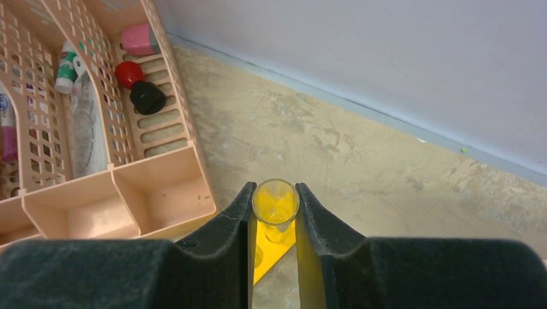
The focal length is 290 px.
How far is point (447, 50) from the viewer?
309 millimetres

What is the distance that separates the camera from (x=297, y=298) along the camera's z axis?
326 mm

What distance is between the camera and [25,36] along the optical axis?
0.383 metres

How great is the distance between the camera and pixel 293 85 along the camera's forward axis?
0.440 m

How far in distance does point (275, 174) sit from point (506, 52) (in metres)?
0.281

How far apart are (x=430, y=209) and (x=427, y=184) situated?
0.034 m

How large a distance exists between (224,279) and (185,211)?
0.310 meters

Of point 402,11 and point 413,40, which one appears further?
point 413,40

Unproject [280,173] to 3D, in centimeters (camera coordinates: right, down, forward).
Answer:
(1.0, 2.5, 38.4)

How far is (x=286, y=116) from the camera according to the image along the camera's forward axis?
0.418 m

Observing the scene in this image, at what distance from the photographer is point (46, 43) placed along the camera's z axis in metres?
0.422

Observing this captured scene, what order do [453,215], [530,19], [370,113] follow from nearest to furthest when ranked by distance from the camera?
[530,19] → [453,215] → [370,113]

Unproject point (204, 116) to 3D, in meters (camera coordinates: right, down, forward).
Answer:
(-0.097, -0.053, 0.412)

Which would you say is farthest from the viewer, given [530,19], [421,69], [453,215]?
[453,215]

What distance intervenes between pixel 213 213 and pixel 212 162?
3.36 inches

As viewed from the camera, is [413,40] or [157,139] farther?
[157,139]

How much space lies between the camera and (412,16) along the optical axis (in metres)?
0.293

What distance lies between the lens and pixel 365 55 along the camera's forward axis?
0.362m

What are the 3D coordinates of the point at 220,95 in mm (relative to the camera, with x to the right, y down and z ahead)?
(-77, -85, 427)

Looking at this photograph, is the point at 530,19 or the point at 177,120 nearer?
the point at 530,19

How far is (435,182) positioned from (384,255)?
40.7 cm

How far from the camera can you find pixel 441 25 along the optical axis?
11.38 inches

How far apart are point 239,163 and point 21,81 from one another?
26.4 centimetres
